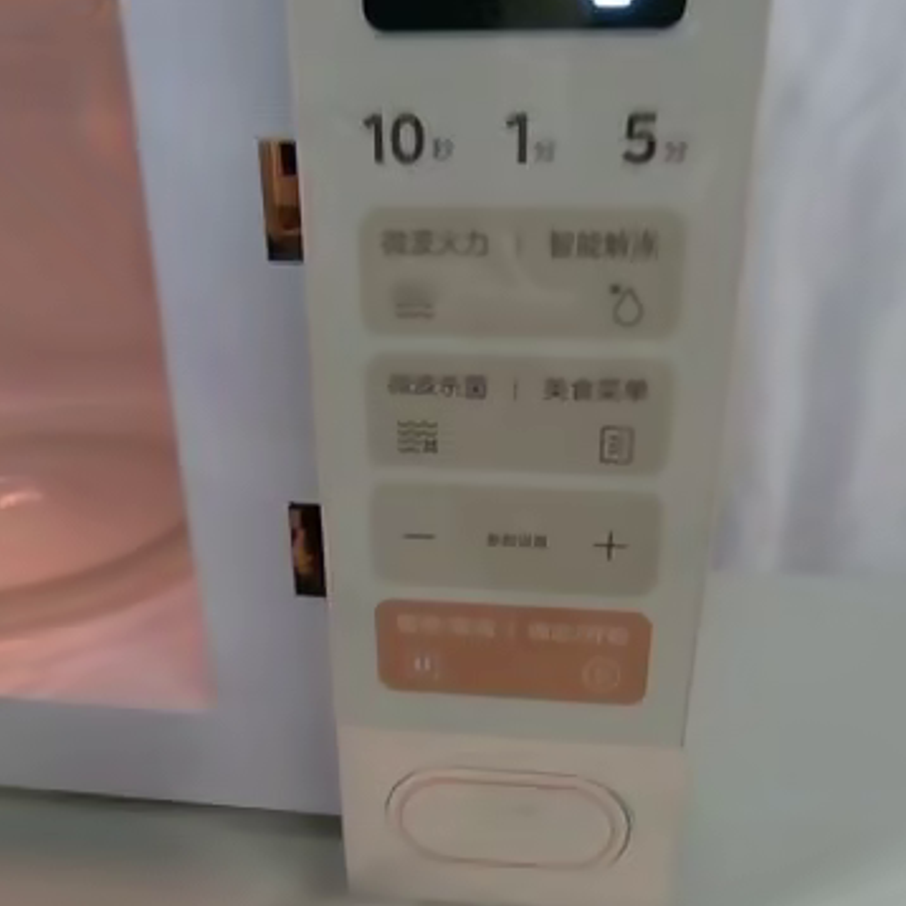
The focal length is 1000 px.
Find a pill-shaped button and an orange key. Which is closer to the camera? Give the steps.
Pill-shaped button: at (509, 816), depth ≈ 23.7 cm
Orange key: at (515, 651), depth ≈ 21.6 cm
Comparison: 21.6 < 23.7
Answer: orange key
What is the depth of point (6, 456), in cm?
43.6
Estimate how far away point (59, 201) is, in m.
0.472
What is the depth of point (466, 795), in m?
0.236
